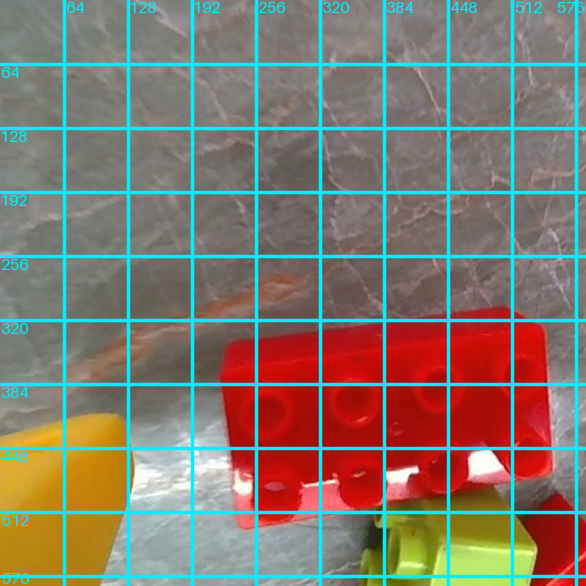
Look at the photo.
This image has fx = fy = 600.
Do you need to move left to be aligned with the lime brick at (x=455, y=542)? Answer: No.
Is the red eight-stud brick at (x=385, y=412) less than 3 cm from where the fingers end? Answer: Yes.
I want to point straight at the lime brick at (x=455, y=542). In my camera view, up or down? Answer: Down.
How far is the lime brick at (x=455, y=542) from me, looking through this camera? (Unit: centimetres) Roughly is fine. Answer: Approximately 10 cm.
